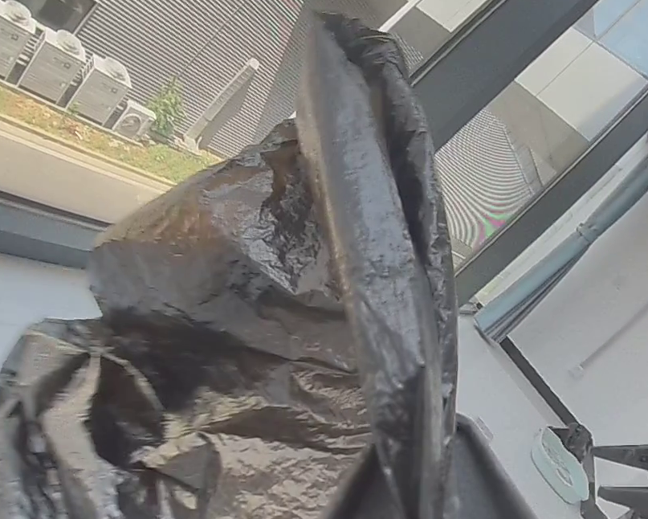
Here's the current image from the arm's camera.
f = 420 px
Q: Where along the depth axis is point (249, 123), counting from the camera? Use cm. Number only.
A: 83.2
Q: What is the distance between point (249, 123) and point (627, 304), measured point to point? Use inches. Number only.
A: 114.3
